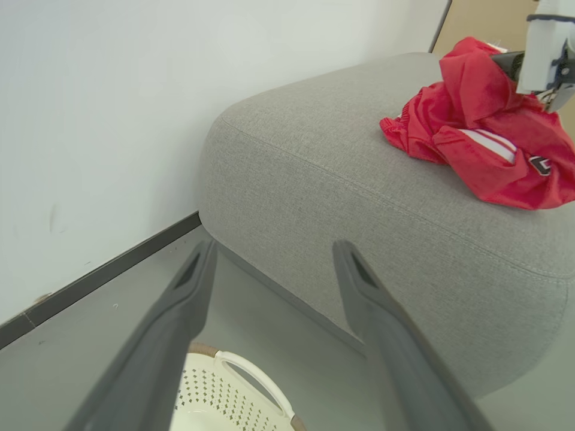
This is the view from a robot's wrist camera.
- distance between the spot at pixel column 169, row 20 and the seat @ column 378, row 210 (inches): 15.8
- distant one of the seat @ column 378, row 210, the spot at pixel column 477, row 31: spot at pixel column 477, row 31
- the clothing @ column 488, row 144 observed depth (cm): 28.2
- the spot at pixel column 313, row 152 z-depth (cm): 38.1
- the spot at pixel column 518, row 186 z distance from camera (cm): 29.5
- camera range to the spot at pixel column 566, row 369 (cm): 56.6
